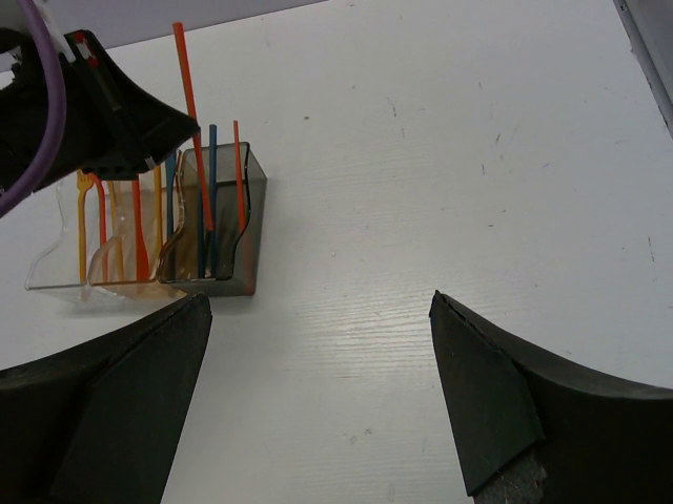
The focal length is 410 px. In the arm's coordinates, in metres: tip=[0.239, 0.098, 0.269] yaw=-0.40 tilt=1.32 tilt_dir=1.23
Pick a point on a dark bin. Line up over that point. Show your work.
Dark bin: pixel (252, 210)
Going straight down, the gripper lands at: (392, 388)
Error right in the picture: about -0.137 m
Error up in the picture: about 0.183 m
Picture right, in the arm's axes = (cos(yaw), sin(yaw)) = (cos(-0.40), sin(-0.40)) = (0.921, -0.389)
Picture up, in the arm's axes = (-sin(yaw), cos(yaw)) = (0.389, 0.921)
Move = error right * picture right + error up * picture up = -0.137 * (0.921, -0.389) + 0.183 * (0.389, 0.921) = (-0.055, 0.222) m
New position = tip + move = (0.239, 0.098) + (-0.055, 0.222) = (0.184, 0.320) m
Length of the move = sqrt((-0.055)^2 + 0.222^2) = 0.229 m
Already lined up (within 0.02 m)? 0.229 >= 0.02, so no
